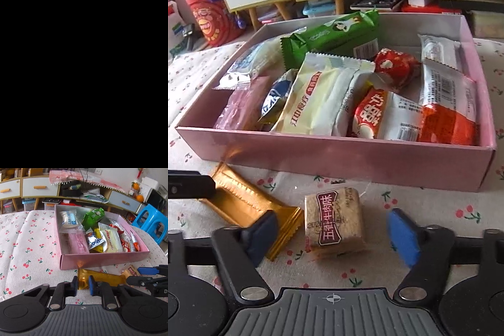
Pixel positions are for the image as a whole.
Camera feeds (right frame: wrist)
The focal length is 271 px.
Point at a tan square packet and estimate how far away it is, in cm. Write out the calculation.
Location: (335, 221)
Edges: (329, 190), (336, 254)
Size in pixels = √((336 − 329)² + (254 − 190)²) = 64 px
Physical size ≈ 4.0 cm
Depth = focal length × physical size / size in pixels = 271 × 4.0 / 64 = 16.9 cm
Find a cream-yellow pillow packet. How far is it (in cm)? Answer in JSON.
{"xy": [319, 95], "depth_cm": 20.5}
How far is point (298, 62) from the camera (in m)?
0.256
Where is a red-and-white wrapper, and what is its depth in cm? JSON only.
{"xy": [446, 97], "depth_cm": 17.3}
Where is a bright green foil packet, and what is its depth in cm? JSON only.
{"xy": [330, 35], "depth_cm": 24.8}
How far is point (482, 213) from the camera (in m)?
0.155
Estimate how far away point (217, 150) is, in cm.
21.8
